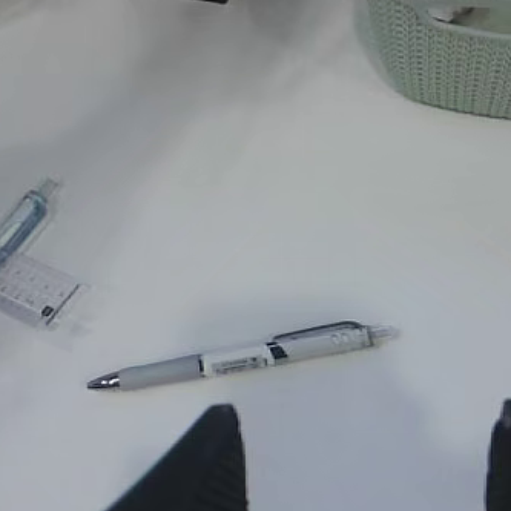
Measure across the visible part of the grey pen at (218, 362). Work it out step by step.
Physical size ≈ 14.8 cm
Edge pixels: (89, 388), (389, 328)
Size in the image = √((389 − 89)² + (388 − 328)²) = 306 px
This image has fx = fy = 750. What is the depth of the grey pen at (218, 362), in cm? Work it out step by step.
Depth = focal length × physical size / size in the image = 750 × 14.8 / 306 = 36.3 cm
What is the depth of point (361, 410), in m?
0.362
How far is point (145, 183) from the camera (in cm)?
42.9
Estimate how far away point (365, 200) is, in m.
0.421
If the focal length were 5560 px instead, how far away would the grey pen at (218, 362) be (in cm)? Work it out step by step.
Depth = focal length × physical size / size in the image = 5560 × 14.8 / 306 = 268.9 cm
